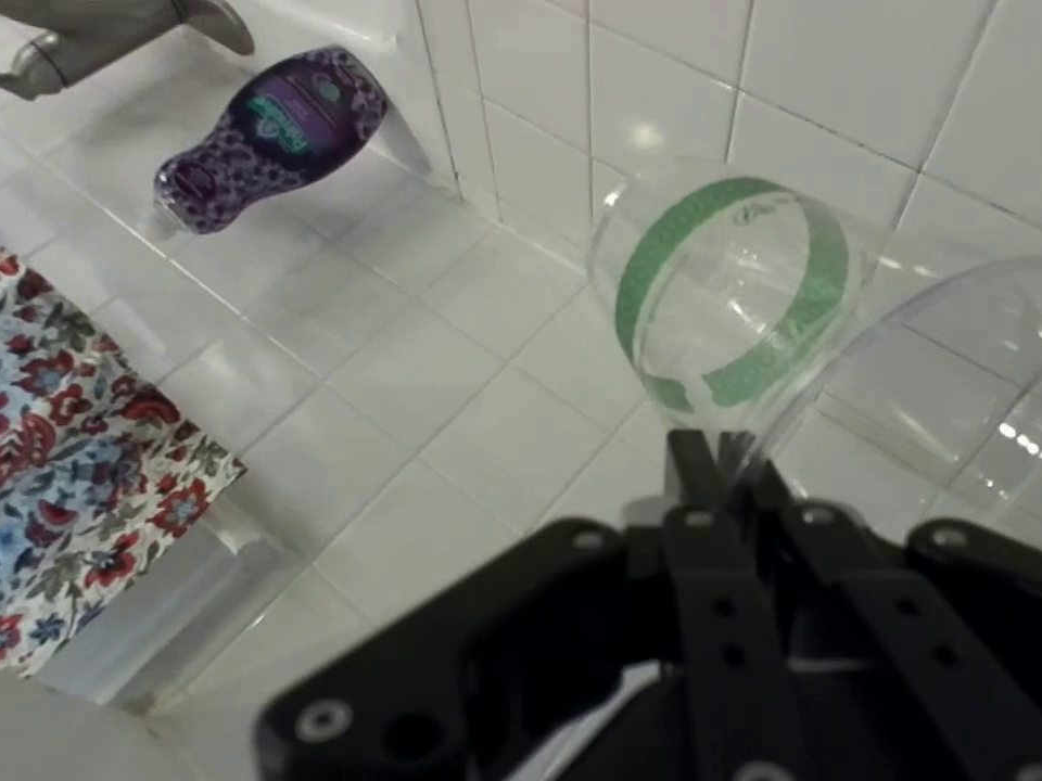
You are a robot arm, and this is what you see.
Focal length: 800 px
distance from the faucet at pixel (89, 52) to the floral curtain at pixel (16, 456) is roughly 51.7cm
Judging from the image, the purple bottle at pixel (278, 136) is about 22.3cm long.
For the purple bottle at pixel (278, 136) versus the floral curtain at pixel (16, 456), the deeper object is the purple bottle.
From where the picture was taken, the faucet at pixel (89, 52) is about 85.7cm away.
